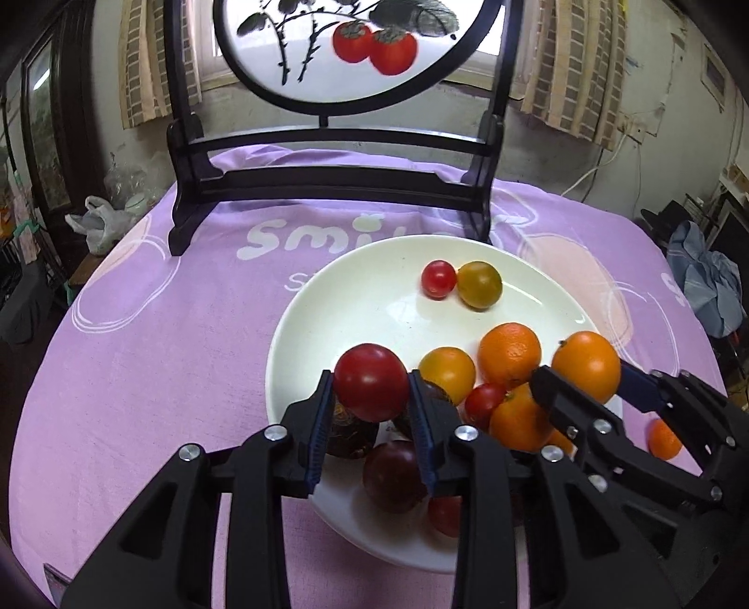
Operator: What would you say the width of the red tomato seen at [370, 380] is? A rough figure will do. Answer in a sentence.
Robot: A gripper closing on the red tomato seen at [370, 380] needs an opening of about 3 cm.
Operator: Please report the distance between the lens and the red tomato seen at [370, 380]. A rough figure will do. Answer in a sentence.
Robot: Measured from the camera, the red tomato seen at [370, 380] is 10 cm away.
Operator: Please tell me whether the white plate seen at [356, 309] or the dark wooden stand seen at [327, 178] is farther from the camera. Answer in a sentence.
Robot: As for the white plate seen at [356, 309] and the dark wooden stand seen at [327, 178], the farther away is the dark wooden stand.
